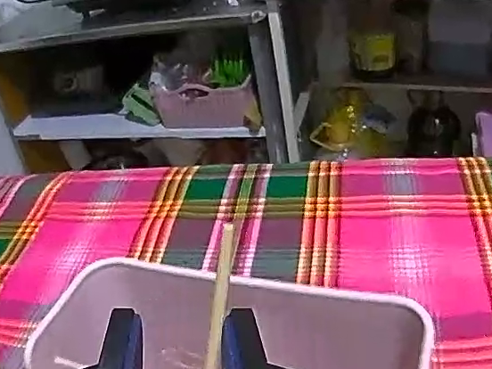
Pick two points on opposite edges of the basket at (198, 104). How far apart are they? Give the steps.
Real size ≈ 21.8 cm
Opposite edges: (157, 111), (254, 101)
Apparent size = sqrt((254 - 157)^2 + (111 - 101)^2) = 98 px
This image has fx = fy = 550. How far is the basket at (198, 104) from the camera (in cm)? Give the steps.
Distance from the camera = focal length * real size / apparent size = 550 * 21.8 / 98 = 122.3 cm
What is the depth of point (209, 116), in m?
1.182
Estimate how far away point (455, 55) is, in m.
1.198
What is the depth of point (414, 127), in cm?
139.0
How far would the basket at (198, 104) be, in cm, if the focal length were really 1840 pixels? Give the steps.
Distance from the camera = focal length * real size / apparent size = 1840 * 21.8 / 98 = 409.3 cm
